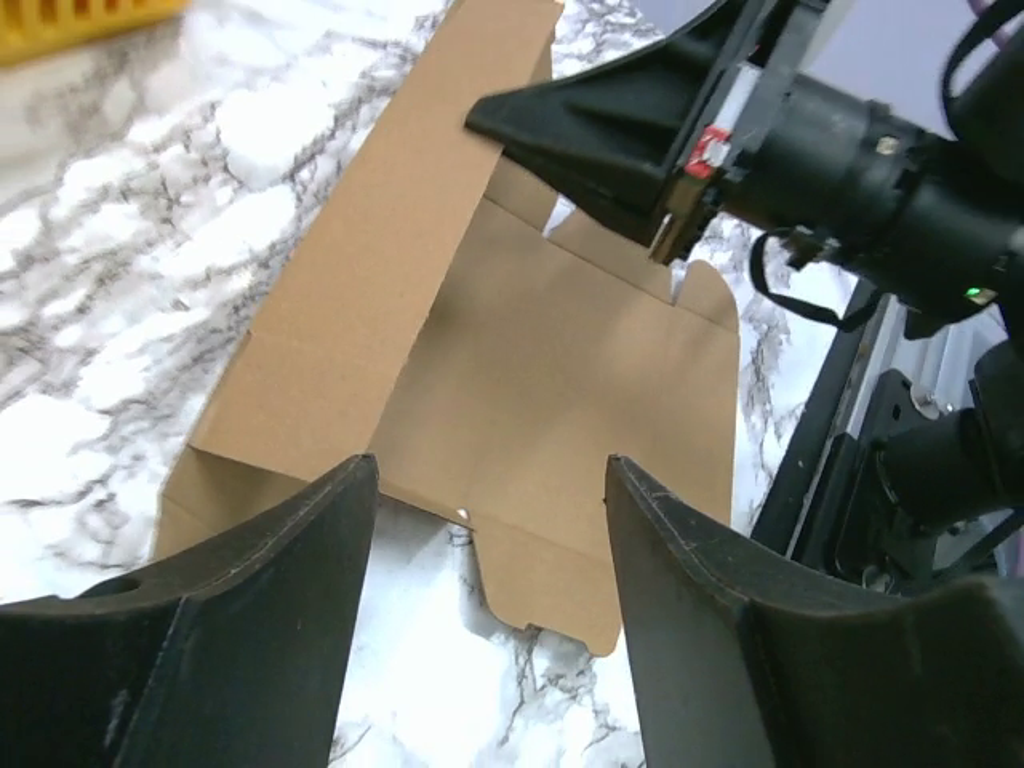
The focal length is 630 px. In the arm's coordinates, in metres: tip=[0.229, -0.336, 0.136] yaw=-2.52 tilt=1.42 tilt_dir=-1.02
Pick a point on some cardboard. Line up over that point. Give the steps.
Cardboard: at (456, 344)
Where the gripper would land: (370, 582)
Error right in the picture ≈ 0.027 m
Error up in the picture ≈ 0.117 m
Picture right, in the arm's axes = (cos(yaw), sin(yaw)) = (cos(-2.52), sin(-2.52)) = (-0.813, -0.582)
Picture up, in the arm's axes = (-sin(yaw), cos(yaw)) = (0.582, -0.813)
Move = error right × picture right + error up × picture up = 0.027 × (-0.813, -0.582) + 0.117 × (0.582, -0.813) = (0.046, -0.111) m
New position = tip + move = (0.229, -0.336) + (0.046, -0.111) = (0.275, -0.447) m
Distance to move = √(0.046² + (-0.111)²) = 0.120 m
Already lined up (within 0.02 m)? 0.120 ≥ 0.02, so no
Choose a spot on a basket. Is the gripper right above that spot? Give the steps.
Basket: at (37, 28)
Where the gripper would land: (370, 582)
Error right in the picture ≈ -0.172 m
Error up in the picture ≈ 0.203 m
Picture right, in the arm's axes = (cos(yaw), sin(yaw)) = (cos(-2.52), sin(-2.52)) = (-0.813, -0.582)
Picture up, in the arm's axes = (-sin(yaw), cos(yaw)) = (0.582, -0.813)
Move = error right × picture right + error up × picture up = -0.172 × (-0.813, -0.582) + 0.203 × (0.582, -0.813) = (0.258, -0.065) m
New position = tip + move = (0.229, -0.336) + (0.258, -0.065) = (0.487, -0.401) m
Distance to move = √(0.258² + (-0.065)²) = 0.266 m
Lined up (within 0.02 m)? 0.266 ≥ 0.02, so no
